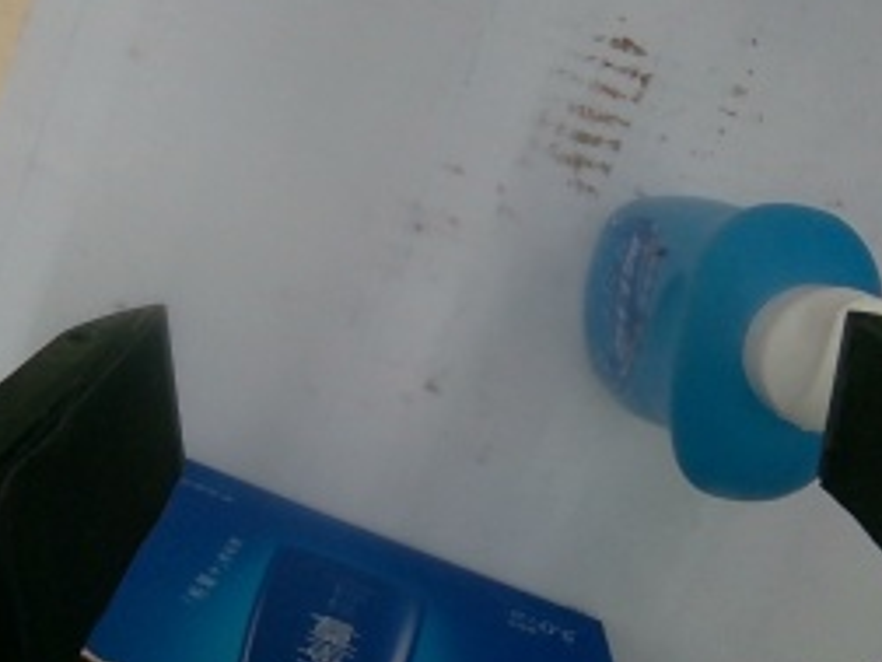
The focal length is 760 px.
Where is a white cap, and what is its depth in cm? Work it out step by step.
Pixel: (803, 355)
Endpoints: (769, 406), (840, 289)
Span in the image = sqrt((840 - 769)^2 + (406 - 289)^2) = 137 px
Real span: about 3.0 cm
Depth = focal length * real span / span in the image = 760 * 3.0 / 137 = 16.6 cm
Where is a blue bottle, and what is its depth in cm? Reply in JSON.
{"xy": [705, 334], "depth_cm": 19.3}
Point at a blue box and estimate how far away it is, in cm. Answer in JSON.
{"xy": [358, 614], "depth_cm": 29.5}
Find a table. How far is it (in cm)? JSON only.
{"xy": [295, 134], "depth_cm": 35.5}
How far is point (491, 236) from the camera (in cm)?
35.6
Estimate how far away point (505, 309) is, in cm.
35.9
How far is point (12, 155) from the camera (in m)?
0.363
